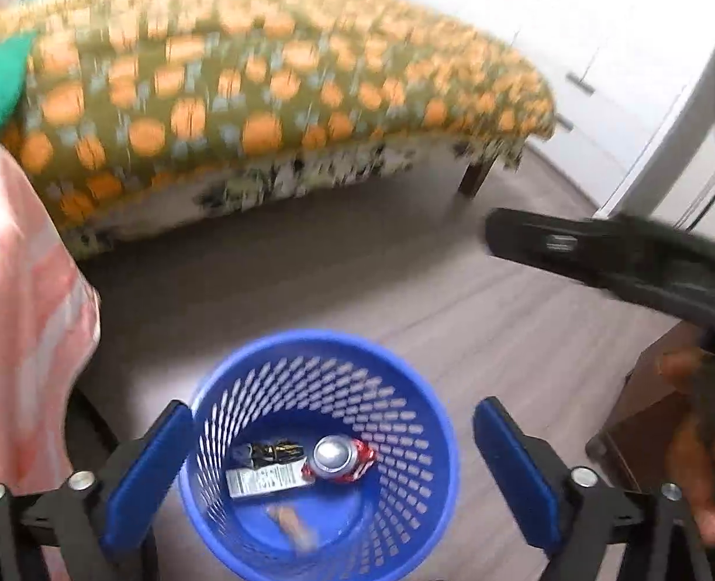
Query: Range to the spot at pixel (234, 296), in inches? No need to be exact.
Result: 25 inches
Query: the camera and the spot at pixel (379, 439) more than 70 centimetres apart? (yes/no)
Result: no
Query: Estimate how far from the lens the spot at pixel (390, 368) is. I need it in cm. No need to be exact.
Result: 36 centimetres
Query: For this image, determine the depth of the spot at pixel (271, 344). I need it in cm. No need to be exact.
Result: 33 centimetres
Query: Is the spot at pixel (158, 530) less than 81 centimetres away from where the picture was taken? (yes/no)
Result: yes
